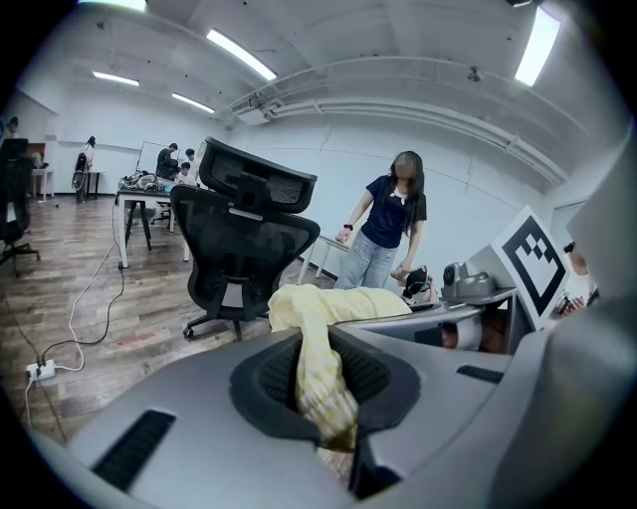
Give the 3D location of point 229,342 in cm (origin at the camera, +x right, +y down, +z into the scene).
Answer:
(-58.7, 58.6, 82.4)

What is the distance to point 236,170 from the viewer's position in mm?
297

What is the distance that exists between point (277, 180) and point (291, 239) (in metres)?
0.234

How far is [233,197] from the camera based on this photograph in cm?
35.9

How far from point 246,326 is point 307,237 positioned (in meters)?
0.923

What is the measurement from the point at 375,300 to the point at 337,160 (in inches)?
107.33

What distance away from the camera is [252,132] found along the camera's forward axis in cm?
335.5

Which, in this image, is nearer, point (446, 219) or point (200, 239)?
point (200, 239)

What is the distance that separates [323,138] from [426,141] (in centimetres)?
173.4

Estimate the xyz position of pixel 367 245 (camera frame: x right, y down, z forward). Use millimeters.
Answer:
(383, -70, 1129)

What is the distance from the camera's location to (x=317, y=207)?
2529 mm

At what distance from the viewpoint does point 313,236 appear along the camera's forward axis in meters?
0.537

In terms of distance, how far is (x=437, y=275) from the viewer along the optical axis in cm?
169.5

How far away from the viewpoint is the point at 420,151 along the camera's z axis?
1.661m

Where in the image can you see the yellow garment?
(318, 348)

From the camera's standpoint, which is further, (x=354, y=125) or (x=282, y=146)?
(x=282, y=146)

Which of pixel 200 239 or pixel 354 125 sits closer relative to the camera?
pixel 200 239

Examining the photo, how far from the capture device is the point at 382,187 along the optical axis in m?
1.011
